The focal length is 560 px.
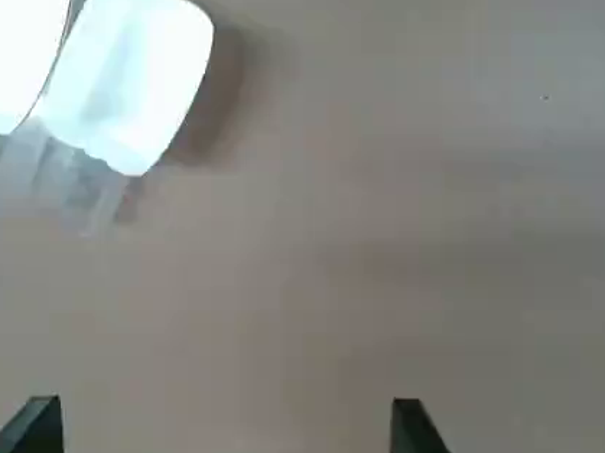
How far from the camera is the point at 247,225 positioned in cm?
56.6

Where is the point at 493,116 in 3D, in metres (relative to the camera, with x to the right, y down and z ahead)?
(0.181, -0.106, 0.549)

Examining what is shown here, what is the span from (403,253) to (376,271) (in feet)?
0.109

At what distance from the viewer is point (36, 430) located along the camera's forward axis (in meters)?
0.122

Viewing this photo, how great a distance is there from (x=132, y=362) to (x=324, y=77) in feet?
1.175

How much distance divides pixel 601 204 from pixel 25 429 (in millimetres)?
570

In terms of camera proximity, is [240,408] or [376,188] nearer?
[376,188]

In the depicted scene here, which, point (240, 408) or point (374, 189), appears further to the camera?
point (240, 408)

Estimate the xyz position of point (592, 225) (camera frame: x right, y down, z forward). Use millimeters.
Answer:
(282, -1, 567)

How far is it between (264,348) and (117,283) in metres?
0.169

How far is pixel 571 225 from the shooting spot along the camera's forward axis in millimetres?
567

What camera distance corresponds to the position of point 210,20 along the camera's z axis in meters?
0.531

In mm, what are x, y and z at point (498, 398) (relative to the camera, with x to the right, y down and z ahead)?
(203, 179, 596)

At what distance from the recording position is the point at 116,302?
57.8 centimetres

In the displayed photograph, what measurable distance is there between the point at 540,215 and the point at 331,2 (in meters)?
0.290

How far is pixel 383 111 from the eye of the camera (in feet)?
1.797

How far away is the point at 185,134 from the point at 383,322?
10.88 inches

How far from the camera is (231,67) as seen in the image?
53.9 cm

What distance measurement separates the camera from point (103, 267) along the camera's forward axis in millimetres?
572

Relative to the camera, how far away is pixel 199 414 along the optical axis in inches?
23.62
